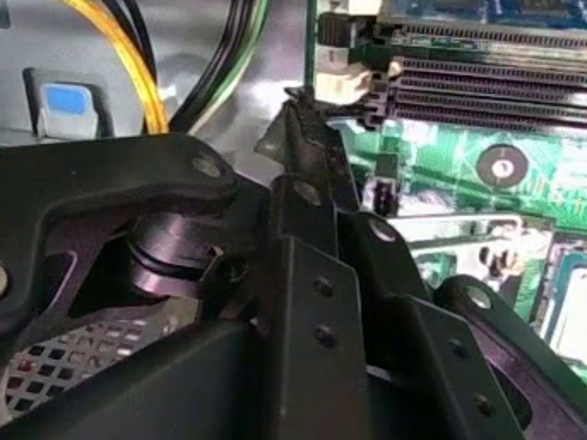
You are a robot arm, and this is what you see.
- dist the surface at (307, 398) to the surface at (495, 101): 4.0 in
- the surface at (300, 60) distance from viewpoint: 6.7 in
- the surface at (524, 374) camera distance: 4.3 in
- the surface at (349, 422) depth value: 2.9 in
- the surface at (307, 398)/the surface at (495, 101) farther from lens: the surface at (495, 101)
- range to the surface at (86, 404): 2.6 in
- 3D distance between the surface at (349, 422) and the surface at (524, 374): 1.9 in
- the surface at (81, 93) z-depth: 7.5 in
